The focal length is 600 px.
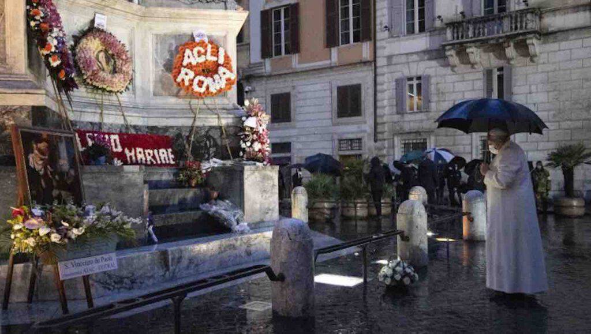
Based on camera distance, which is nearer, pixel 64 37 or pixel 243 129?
pixel 64 37

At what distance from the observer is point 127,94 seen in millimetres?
9508

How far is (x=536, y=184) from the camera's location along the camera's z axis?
18984mm

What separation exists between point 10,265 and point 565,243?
31.4 feet

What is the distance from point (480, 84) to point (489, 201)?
19870mm

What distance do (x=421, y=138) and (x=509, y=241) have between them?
2087 cm

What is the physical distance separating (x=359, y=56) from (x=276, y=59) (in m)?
4.90

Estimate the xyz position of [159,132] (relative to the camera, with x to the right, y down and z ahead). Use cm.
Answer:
(-220, -55, 962)

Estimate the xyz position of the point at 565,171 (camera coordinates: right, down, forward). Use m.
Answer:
(8.60, 0.13, 18.98)

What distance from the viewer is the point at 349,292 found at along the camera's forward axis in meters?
6.73

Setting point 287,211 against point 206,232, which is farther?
point 287,211

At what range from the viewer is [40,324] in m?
3.18

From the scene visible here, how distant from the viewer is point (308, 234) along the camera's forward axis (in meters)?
5.55

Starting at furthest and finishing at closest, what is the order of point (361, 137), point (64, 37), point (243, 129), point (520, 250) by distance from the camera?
point (361, 137)
point (243, 129)
point (64, 37)
point (520, 250)

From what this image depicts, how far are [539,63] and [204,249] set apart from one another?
811 inches

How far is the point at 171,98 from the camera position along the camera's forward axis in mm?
9859

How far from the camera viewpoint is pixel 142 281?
6.49m

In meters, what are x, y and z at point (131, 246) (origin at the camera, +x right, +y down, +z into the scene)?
(-1.93, 0.94, 7.01)

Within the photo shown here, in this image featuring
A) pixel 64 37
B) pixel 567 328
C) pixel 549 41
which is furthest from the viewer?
pixel 549 41

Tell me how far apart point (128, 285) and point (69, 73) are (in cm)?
292

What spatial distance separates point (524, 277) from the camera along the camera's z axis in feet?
20.6

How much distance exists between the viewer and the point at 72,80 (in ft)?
25.2

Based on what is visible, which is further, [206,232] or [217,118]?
[217,118]
